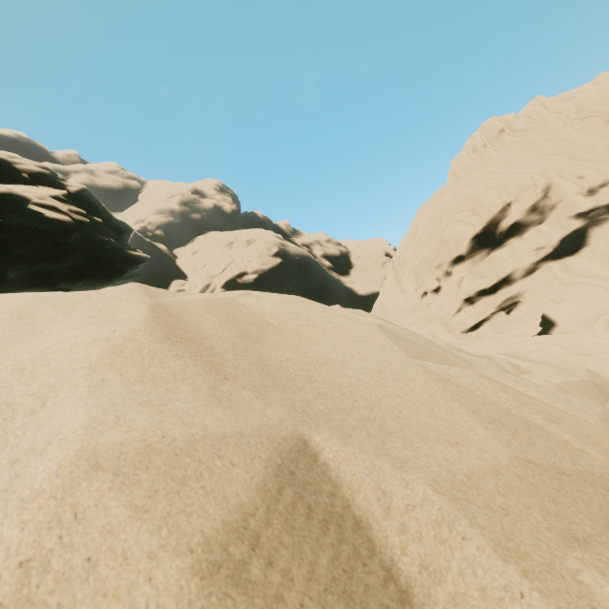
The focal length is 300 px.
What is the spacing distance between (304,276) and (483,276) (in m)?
45.5

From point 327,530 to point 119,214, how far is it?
88.0 metres

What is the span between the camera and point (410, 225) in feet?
124

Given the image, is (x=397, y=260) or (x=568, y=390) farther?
(x=397, y=260)

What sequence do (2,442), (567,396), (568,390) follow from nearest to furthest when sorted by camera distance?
(2,442)
(567,396)
(568,390)

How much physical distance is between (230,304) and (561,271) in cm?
3384

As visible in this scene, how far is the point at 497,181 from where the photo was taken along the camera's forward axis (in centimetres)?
2916

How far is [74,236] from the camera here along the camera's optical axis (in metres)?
11.4

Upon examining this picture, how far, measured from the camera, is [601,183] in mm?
26641

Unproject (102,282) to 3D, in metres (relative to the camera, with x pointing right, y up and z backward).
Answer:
(-8.35, 0.92, -12.58)

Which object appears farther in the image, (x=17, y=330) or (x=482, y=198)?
(x=482, y=198)

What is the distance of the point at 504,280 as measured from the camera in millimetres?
27859

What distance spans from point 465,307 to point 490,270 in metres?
4.15

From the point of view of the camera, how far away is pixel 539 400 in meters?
1.26

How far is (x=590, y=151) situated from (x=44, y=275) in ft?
145

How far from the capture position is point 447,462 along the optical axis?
654 millimetres

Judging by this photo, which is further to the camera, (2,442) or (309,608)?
(2,442)

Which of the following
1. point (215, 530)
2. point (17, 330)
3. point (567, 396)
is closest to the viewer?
point (215, 530)

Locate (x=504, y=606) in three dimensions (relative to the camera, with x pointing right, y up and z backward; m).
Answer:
(0.27, -0.41, -0.41)

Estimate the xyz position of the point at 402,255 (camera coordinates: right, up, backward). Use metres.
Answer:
(12.01, 6.04, -37.50)

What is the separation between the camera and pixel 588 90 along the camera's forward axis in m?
33.7

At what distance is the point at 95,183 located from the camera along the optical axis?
76.4m

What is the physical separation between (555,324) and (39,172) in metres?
35.5
